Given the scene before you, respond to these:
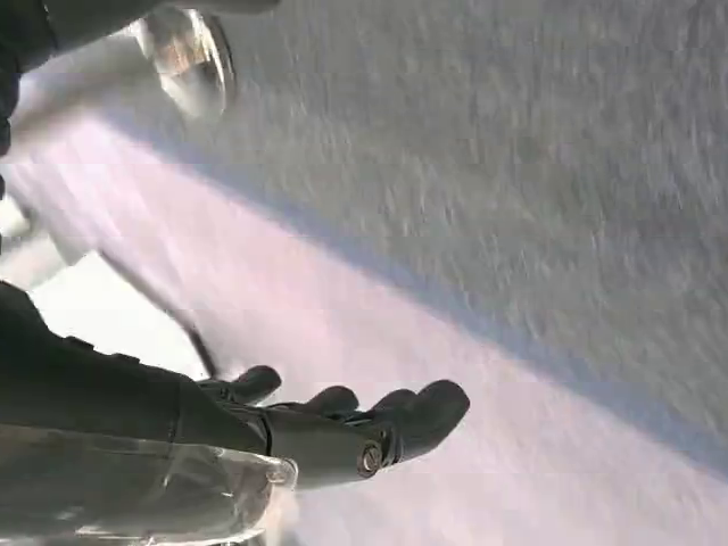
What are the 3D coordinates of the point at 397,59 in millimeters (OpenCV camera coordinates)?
(50, -328, 761)

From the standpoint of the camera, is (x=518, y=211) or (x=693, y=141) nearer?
(x=693, y=141)

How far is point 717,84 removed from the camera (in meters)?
0.531

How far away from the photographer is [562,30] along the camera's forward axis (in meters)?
0.589

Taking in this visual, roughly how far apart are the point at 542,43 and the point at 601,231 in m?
0.270

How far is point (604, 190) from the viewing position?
67.7 centimetres

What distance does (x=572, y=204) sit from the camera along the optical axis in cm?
72.1

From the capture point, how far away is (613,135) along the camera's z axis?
24.63 inches

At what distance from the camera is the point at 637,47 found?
21.76 inches

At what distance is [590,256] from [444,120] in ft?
0.990

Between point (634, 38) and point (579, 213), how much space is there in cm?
24.2

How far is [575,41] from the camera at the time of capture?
589mm

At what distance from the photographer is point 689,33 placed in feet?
1.700

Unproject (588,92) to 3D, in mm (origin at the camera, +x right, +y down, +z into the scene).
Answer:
(271, -219, 614)

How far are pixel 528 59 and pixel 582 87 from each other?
0.249 ft

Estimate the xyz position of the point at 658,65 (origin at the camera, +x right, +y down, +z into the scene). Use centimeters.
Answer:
(31.6, -22.4, 55.2)

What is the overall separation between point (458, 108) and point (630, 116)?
23.4cm

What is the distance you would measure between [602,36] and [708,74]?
0.113 meters

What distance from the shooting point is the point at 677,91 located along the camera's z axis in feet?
1.823
